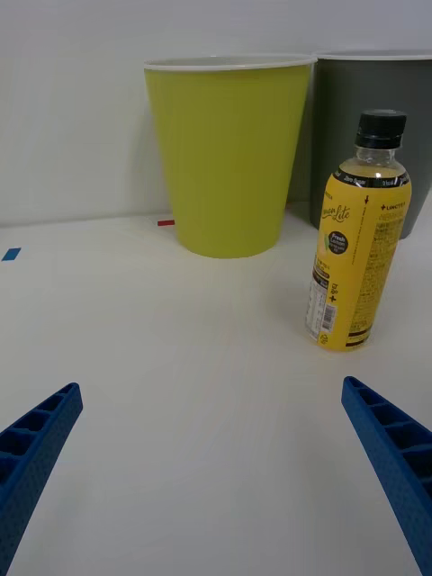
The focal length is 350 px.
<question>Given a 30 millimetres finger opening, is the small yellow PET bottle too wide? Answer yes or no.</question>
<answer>yes</answer>
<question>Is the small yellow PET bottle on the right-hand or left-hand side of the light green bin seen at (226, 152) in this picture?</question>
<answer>right</answer>
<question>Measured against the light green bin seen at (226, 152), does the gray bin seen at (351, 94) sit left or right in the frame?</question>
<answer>right</answer>
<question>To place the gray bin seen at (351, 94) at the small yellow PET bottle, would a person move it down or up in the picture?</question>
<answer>down</answer>
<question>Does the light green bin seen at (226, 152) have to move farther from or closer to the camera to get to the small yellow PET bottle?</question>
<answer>closer</answer>
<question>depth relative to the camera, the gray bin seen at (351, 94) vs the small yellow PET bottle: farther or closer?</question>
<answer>farther</answer>
